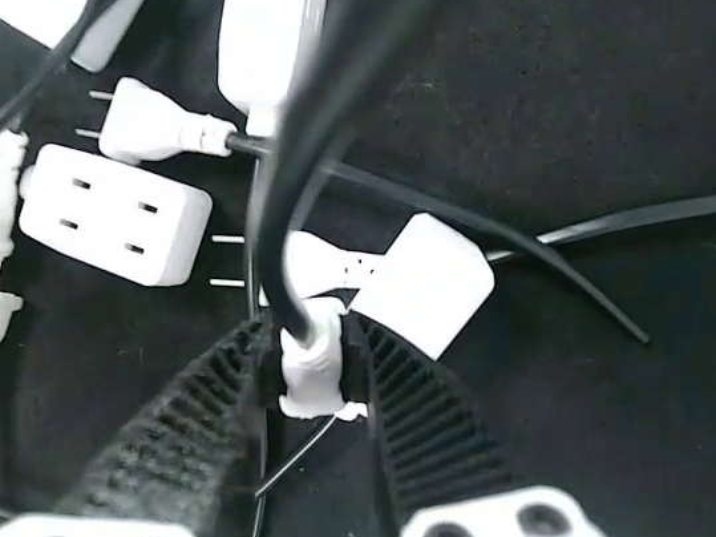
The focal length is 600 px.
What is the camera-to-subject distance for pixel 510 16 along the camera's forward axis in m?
0.172

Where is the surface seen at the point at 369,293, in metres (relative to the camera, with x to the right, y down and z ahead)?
(0.003, 0.007, 0.162)

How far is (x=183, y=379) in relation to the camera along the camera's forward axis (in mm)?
107

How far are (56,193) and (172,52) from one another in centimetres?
5.6

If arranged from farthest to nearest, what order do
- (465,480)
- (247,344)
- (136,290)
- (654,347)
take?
(136,290)
(654,347)
(247,344)
(465,480)

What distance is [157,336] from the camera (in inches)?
7.26

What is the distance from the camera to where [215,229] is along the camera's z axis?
0.597ft

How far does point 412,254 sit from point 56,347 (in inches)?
4.59

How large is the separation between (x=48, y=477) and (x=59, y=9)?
141 mm

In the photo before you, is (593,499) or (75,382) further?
(75,382)

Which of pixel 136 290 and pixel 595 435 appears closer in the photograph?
pixel 595 435

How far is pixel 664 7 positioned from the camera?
0.165 metres

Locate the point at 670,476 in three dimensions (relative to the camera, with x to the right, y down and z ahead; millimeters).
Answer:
(81, 54, 160)

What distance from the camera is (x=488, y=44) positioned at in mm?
173

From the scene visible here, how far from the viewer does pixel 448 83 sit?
17.4 cm

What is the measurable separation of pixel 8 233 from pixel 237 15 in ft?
0.307

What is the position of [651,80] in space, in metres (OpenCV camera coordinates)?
(0.080, -0.051, 0.165)

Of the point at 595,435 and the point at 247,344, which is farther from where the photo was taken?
the point at 595,435

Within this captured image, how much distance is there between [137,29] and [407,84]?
0.287ft

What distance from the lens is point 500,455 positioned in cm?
9.2

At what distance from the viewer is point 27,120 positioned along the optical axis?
0.194m

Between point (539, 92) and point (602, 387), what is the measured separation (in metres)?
0.083

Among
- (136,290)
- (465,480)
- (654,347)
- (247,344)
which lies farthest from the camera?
(136,290)
